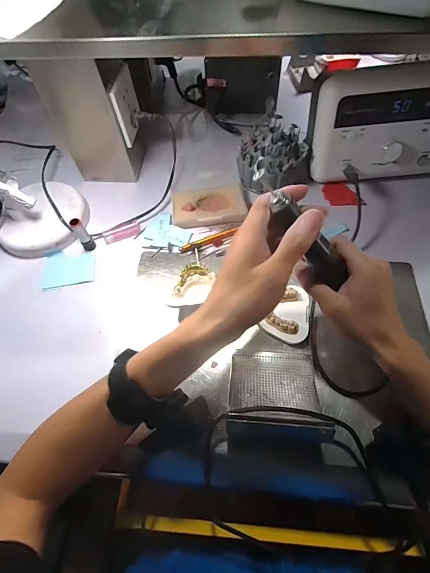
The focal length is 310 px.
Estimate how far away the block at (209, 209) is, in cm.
50.2
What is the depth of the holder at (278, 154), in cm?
50.3
